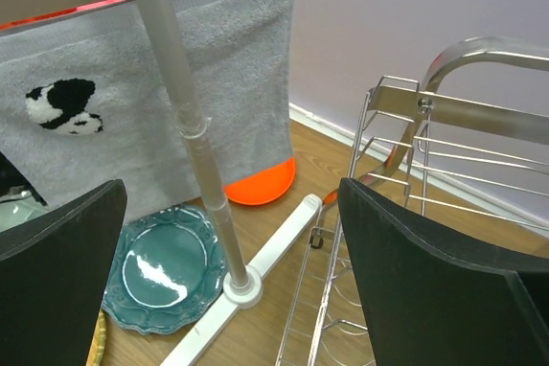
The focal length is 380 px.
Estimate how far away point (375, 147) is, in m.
0.717
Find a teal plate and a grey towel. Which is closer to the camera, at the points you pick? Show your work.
Teal plate: at (167, 275), depth: about 58.4 cm
Grey towel: at (64, 92), depth: about 25.7 cm
Depths: 25.7 < 58.4
Answer: grey towel
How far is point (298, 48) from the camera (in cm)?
68.4
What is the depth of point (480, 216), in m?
0.623
